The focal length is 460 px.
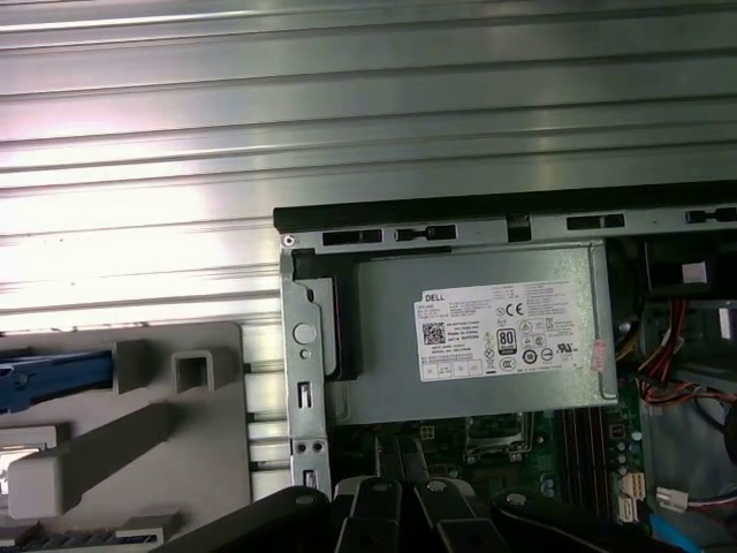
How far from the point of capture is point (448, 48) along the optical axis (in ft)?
1.265

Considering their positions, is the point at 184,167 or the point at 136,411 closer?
the point at 136,411

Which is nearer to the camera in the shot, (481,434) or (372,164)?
(481,434)

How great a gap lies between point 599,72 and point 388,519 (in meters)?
0.419

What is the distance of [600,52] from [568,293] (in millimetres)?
284

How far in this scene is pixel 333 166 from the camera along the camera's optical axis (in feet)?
1.248

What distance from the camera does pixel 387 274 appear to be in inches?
8.48

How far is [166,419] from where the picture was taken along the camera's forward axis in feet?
1.190

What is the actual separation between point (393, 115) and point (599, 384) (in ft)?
0.879

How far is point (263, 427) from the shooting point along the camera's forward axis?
0.369 metres

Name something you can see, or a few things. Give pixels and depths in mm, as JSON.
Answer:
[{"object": "disk", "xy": [54, 380], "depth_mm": 270}]

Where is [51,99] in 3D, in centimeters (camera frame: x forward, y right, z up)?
(38.2, -26.9, 15.5)

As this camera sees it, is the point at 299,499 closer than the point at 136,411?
Yes

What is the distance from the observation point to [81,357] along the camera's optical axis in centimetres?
30.1

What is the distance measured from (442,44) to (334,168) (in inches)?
5.59

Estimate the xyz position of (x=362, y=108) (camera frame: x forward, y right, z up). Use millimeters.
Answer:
(383, -5, 146)

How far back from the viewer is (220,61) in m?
0.384

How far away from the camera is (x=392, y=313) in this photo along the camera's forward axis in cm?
21.5
